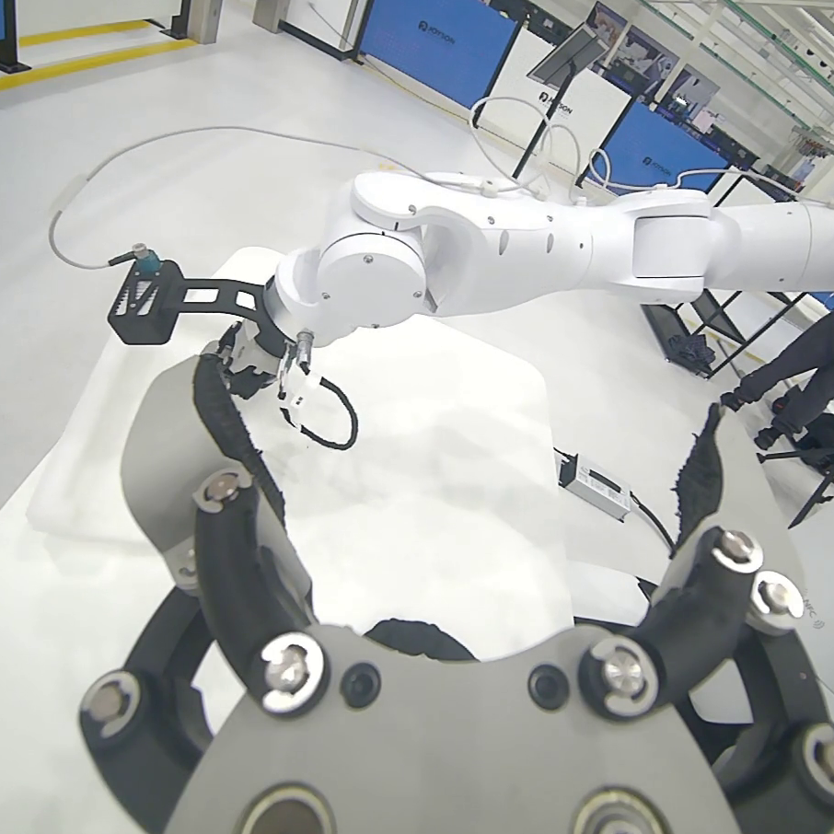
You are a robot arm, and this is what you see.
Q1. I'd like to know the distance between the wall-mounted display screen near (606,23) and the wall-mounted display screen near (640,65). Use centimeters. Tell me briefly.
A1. approx 61.6 cm

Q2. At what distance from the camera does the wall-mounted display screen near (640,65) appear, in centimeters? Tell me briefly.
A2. Around 498.6 cm.

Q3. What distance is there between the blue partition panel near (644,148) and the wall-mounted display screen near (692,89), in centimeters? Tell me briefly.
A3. Close to 150.8 cm.

